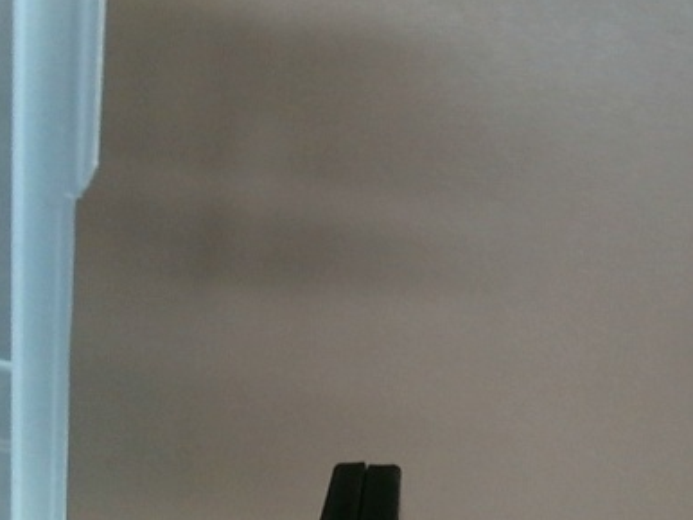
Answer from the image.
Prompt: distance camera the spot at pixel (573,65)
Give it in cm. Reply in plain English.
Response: The spot at pixel (573,65) appears at a camera distance of 31.5 cm.

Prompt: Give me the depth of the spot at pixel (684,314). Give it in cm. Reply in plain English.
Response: From the viewpoint of this photo, the spot at pixel (684,314) is 34.2 cm away.

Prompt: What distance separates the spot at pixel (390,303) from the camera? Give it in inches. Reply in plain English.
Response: From where the picture was taken, the spot at pixel (390,303) is about 14.1 in away.

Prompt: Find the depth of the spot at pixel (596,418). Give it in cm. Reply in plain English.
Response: The spot at pixel (596,418) sits 36.4 cm from the camera.

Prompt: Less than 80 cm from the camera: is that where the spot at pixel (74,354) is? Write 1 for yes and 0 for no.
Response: 1

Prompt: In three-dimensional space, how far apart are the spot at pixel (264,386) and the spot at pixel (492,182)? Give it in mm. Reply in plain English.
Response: The spot at pixel (264,386) and the spot at pixel (492,182) sit about 163 mm from each other.

